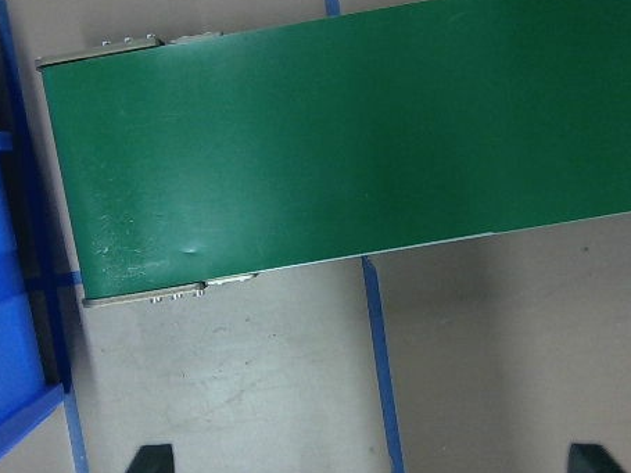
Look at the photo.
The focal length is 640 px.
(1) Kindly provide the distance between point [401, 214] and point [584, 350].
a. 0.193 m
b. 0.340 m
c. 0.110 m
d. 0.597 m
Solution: a.
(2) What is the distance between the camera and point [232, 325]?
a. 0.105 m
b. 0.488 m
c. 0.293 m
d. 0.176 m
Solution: b.
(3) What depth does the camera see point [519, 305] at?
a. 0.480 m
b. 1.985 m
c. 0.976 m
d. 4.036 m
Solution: a.
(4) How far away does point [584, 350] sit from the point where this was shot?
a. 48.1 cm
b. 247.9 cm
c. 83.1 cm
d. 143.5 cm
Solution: a.
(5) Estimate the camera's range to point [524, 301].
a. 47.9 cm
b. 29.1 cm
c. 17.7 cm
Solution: a.
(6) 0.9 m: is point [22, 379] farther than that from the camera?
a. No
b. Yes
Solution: a.
